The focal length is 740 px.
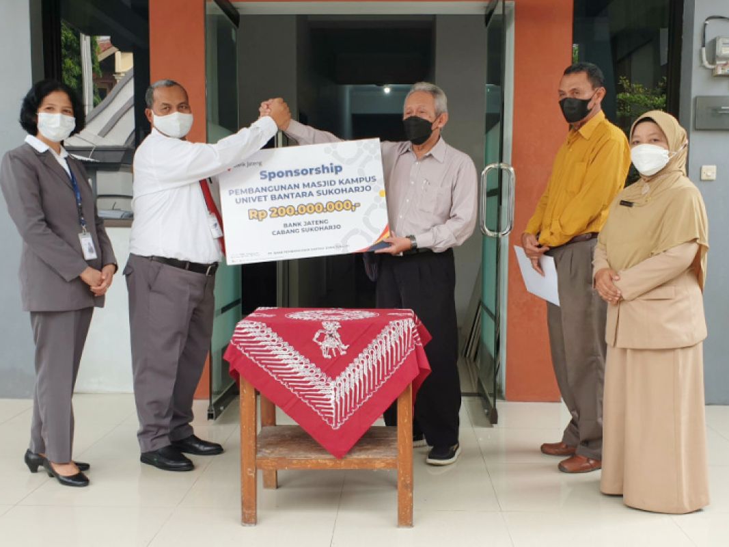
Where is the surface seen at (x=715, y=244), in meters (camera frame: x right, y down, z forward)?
(2.04, -0.17, 4.31)

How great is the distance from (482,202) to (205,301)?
4.89 feet

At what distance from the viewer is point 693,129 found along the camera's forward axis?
14.0 feet

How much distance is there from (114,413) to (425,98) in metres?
2.48

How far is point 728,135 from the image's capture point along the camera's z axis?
427cm

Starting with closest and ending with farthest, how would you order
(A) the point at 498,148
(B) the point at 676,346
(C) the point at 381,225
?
(B) the point at 676,346 → (C) the point at 381,225 → (A) the point at 498,148

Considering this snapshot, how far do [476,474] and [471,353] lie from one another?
2.17m

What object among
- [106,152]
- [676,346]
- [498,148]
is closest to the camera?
[676,346]

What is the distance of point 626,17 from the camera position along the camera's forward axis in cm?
468

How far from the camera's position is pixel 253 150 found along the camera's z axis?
3136 millimetres

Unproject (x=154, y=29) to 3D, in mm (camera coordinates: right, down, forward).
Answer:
(-1236, -1440, 4361)

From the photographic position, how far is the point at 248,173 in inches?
125

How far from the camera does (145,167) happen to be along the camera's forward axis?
3.22 m

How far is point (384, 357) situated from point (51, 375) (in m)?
1.42

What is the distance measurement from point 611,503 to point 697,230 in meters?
1.12

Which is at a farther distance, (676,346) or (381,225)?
(381,225)

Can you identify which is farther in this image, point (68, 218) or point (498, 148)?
point (498, 148)

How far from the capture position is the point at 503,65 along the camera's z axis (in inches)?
150

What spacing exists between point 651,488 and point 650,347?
54 centimetres

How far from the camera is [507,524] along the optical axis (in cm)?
275

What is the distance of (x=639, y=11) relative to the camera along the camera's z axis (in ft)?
15.3

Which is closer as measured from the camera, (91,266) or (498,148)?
(91,266)

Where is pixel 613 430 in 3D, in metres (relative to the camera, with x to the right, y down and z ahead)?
(0.98, 0.62, 2.91)
